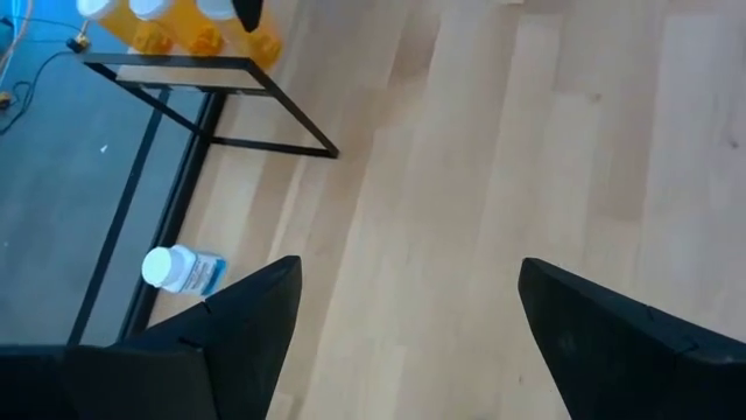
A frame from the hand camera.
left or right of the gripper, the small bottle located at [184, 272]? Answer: left
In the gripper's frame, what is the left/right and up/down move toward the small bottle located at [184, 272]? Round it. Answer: 9 inches left, 6 inches down
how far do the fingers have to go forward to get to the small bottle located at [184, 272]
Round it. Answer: around 10 inches
